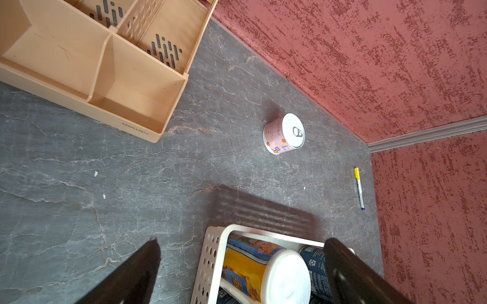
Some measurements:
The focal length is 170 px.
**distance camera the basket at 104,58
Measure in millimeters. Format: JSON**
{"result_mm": 182}

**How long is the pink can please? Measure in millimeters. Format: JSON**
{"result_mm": 95}

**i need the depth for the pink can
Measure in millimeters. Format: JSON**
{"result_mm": 357}

